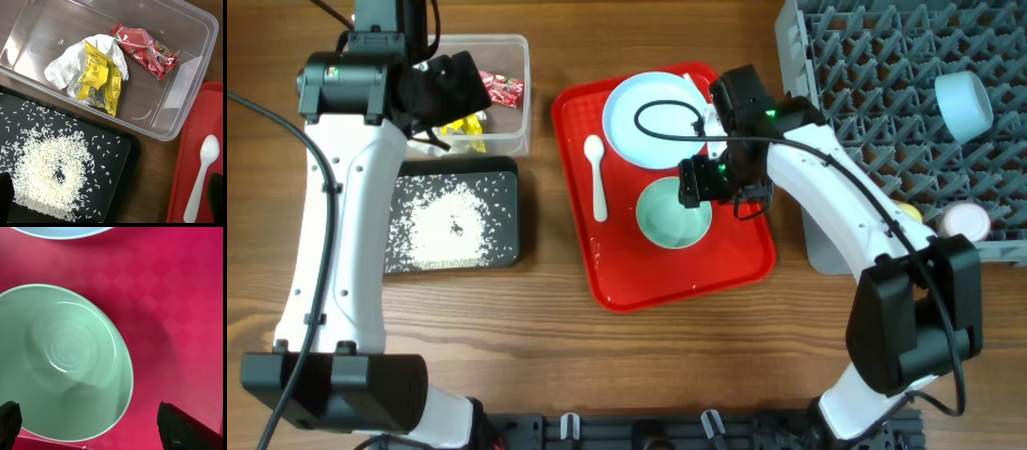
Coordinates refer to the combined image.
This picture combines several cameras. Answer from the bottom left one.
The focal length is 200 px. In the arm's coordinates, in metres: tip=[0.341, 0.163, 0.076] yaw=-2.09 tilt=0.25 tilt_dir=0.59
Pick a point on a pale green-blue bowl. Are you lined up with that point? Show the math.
Pale green-blue bowl: at (53, 361)
Spot straight below the gripper: (111, 349)
Gap right in the picture ≈ -0.055 m
Gap up in the picture ≈ -0.017 m
Picture right, in the arm's axes = (cos(yaw), sin(yaw)) = (cos(-2.09), sin(-2.09)) = (-0.496, -0.868)
Picture up, in the arm's axes = (-sin(yaw), cos(yaw)) = (0.868, -0.496)
Move = gap right × picture right + gap up × picture up = -0.055 × (-0.496, -0.868) + (-0.017) × (0.868, -0.496) = (0.013, 0.056) m
Target = tip + move = (0.341, 0.163) + (0.013, 0.056) = (0.354, 0.219) m
Length of the move = √(0.013² + 0.056²) = 0.057 m
Lined up (within 0.02 m)? 0.057 ≥ 0.02, so no
